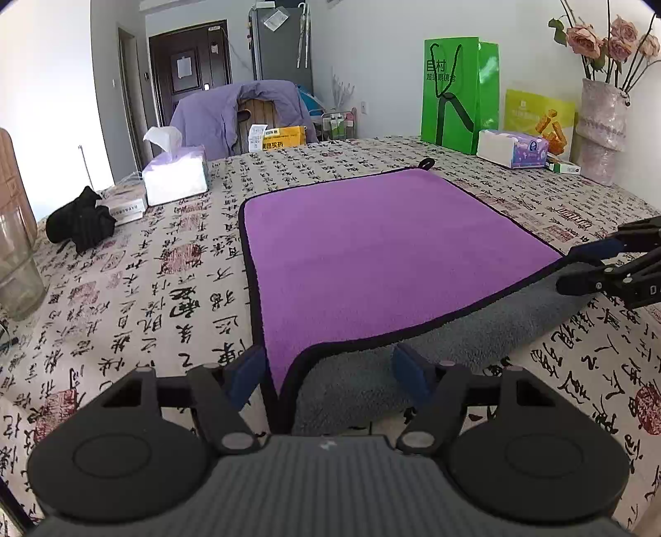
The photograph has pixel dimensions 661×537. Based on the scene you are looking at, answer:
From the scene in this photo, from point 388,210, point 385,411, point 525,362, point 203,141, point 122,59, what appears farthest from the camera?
point 122,59

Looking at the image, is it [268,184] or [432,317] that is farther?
[268,184]

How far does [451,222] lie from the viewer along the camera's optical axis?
0.307 meters

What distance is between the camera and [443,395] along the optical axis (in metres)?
0.077

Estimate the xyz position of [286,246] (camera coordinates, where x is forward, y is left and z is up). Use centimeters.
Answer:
(27.8, 3.8, 2.6)

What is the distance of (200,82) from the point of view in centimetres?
365.4

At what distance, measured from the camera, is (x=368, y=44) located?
4.920 feet

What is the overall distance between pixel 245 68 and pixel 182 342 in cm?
485.5

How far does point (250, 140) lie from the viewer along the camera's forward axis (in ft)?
2.770

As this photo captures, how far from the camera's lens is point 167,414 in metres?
0.140

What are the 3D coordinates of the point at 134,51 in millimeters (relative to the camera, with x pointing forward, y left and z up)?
(2504, 2438, 2808)

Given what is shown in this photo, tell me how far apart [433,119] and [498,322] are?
2.104ft

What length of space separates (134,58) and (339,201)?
4.224 meters

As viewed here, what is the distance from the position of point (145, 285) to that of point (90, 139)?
2707 millimetres

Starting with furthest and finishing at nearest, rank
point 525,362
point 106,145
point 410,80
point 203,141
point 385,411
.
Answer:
point 106,145
point 410,80
point 203,141
point 525,362
point 385,411

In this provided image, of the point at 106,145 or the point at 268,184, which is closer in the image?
the point at 268,184

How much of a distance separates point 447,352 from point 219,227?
28.1 centimetres

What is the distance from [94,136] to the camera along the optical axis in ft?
6.078

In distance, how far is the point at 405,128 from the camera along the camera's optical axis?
1457 mm

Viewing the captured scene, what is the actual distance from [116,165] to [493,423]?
310.9cm

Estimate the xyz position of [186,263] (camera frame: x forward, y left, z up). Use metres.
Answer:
(0.276, 0.136, 0.011)

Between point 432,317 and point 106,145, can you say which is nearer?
point 432,317

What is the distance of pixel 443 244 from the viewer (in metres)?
0.270
